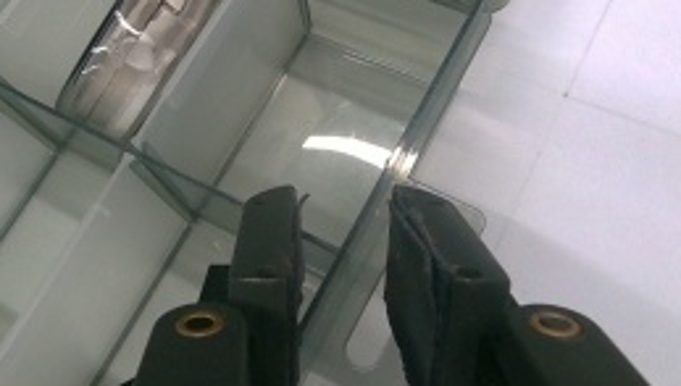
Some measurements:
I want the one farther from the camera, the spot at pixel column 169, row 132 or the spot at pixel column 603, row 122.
My answer is the spot at pixel column 603, row 122.
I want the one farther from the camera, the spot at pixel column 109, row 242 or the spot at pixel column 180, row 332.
My answer is the spot at pixel column 109, row 242.
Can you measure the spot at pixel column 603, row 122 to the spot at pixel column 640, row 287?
About 43 millimetres apart.
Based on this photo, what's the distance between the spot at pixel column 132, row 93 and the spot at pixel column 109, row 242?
Best guess: 33 millimetres.
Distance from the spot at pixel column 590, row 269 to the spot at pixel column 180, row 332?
About 107 millimetres apart.
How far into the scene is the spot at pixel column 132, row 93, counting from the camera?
Roughly 124 millimetres.
